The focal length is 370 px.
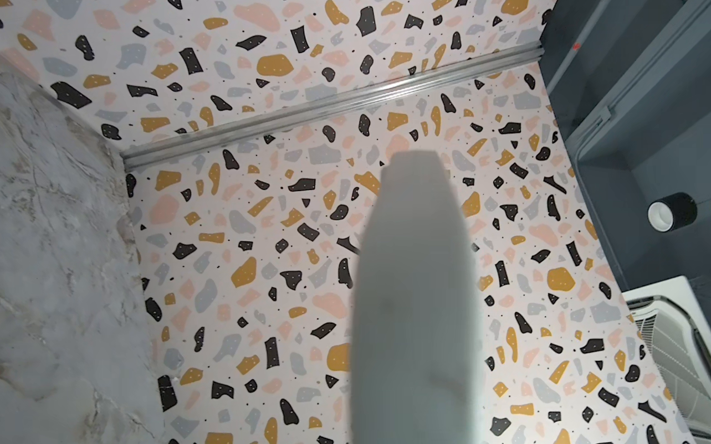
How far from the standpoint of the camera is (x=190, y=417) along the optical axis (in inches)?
27.37

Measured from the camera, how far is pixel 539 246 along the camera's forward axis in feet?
2.588

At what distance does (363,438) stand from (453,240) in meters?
0.035

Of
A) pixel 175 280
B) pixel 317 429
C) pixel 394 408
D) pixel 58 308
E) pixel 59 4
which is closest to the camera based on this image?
pixel 394 408

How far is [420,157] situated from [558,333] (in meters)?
0.810

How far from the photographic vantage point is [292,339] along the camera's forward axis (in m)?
0.735

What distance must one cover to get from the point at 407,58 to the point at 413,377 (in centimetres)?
82.7

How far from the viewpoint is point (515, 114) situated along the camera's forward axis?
858 mm

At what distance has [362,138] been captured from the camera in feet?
2.782

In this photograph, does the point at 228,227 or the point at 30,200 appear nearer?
the point at 30,200

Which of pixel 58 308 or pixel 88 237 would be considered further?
pixel 88 237

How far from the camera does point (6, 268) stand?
0.458 metres

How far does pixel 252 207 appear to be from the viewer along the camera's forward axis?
0.812m

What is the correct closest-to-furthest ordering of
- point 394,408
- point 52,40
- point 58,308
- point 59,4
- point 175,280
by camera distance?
point 394,408, point 58,308, point 59,4, point 52,40, point 175,280

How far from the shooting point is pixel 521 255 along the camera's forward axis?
0.782 metres

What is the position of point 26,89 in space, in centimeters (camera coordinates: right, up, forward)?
(-43.7, 16.5, 58.5)

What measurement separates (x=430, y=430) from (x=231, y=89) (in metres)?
0.781

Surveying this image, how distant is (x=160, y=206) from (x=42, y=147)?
0.251 metres

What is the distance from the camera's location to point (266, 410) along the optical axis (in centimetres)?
69.5

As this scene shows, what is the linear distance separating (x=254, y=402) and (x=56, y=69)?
58.1 centimetres

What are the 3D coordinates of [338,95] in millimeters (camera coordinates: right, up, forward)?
(-31, 254, 841)

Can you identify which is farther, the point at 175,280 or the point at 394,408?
the point at 175,280

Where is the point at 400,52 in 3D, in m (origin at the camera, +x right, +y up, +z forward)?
(0.099, 0.324, 0.785)
